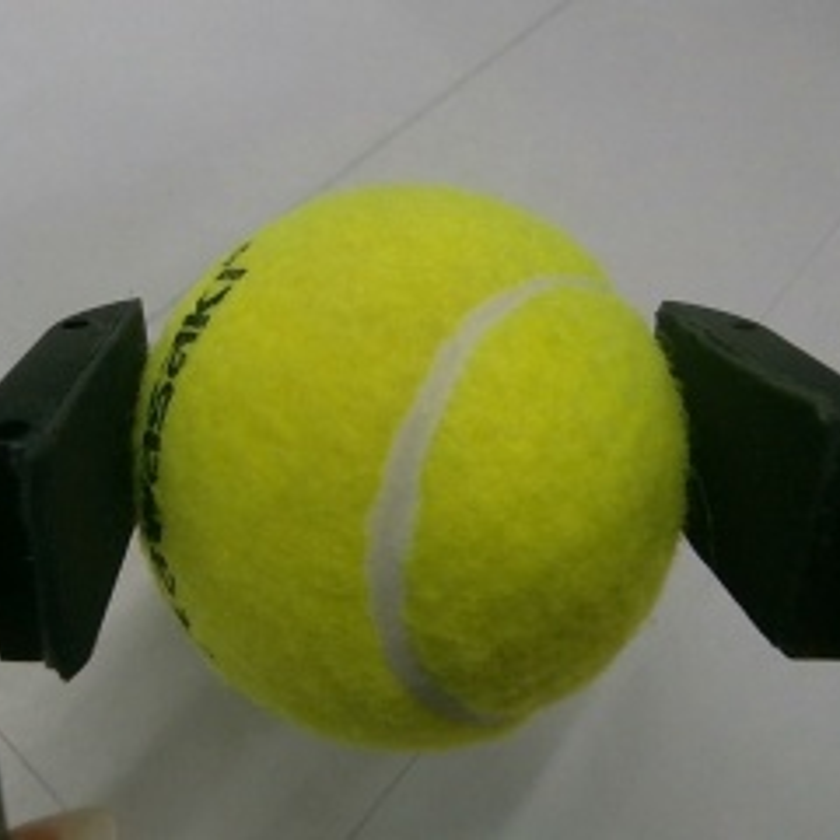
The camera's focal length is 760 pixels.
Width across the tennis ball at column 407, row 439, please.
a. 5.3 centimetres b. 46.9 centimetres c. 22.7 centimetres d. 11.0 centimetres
a. 5.3 centimetres
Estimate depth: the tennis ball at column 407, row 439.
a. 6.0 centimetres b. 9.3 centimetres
a. 6.0 centimetres
